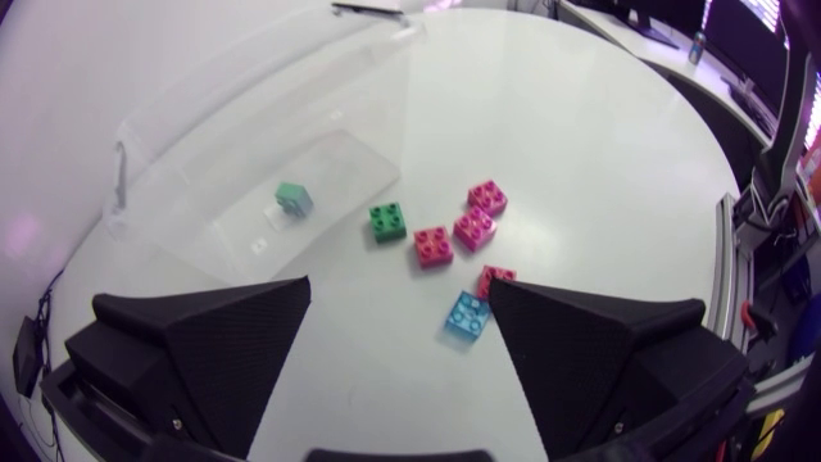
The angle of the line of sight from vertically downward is 31°.
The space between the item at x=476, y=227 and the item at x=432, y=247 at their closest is 1.1 cm.
